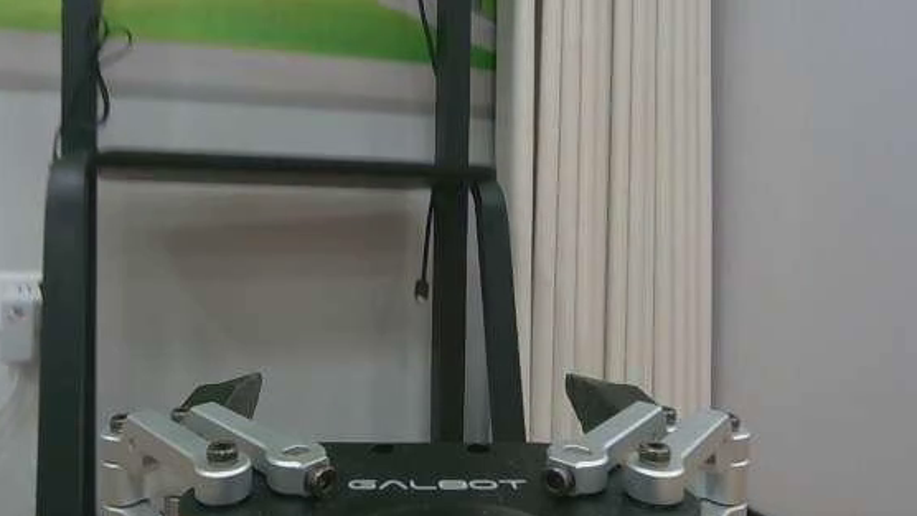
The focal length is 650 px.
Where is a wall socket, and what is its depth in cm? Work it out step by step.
Position in the image: (15, 314)
Edges: (15, 271), (15, 365)
Apparent span = 365 - 271 = 94 px
Actual span ≈ 13.1 cm
Depth = focal length × actual span / apparent span = 650 × 13.1 / 94 = 90.6 cm
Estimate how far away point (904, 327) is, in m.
0.83
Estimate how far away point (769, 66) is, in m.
1.00
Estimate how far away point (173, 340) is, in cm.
97.8
